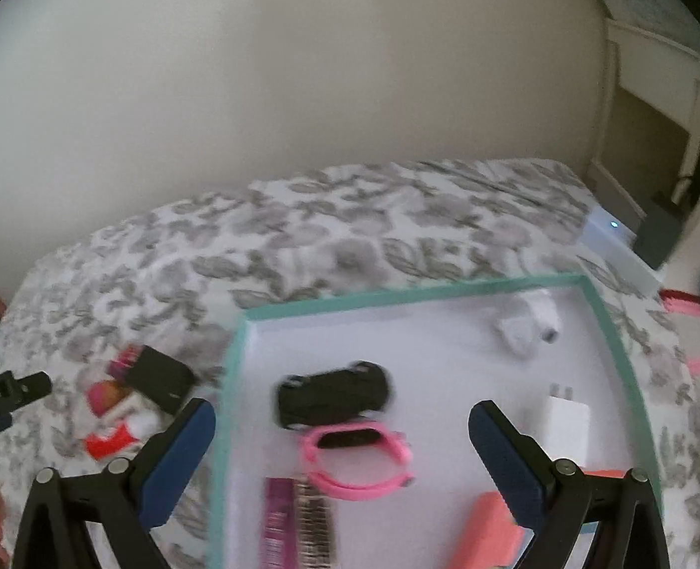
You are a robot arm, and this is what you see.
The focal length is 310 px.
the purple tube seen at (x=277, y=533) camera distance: 0.133 m
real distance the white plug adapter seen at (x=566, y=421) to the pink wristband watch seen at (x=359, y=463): 0.133 m
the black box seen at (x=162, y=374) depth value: 0.201 m
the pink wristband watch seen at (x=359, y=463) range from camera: 0.168 m
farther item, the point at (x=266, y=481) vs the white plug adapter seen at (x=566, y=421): The point at (x=266, y=481)
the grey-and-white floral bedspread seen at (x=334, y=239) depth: 0.309 m
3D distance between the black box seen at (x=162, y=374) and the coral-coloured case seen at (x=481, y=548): 0.249 m
